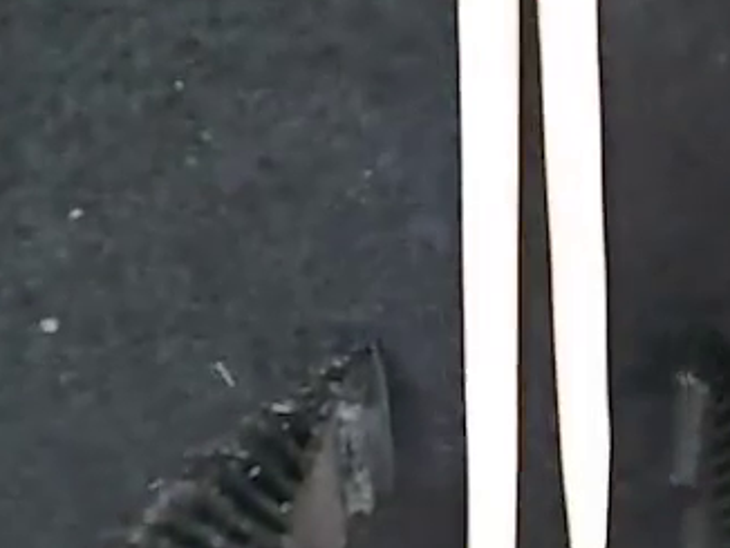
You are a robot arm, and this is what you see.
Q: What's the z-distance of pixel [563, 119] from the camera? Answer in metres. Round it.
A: 0.11 metres
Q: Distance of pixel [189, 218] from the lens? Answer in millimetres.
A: 111 millimetres
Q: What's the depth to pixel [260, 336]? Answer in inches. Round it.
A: 5 inches
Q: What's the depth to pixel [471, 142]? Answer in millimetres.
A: 109 millimetres
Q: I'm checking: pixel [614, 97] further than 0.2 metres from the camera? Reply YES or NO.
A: NO
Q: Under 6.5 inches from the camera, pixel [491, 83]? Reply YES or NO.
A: YES
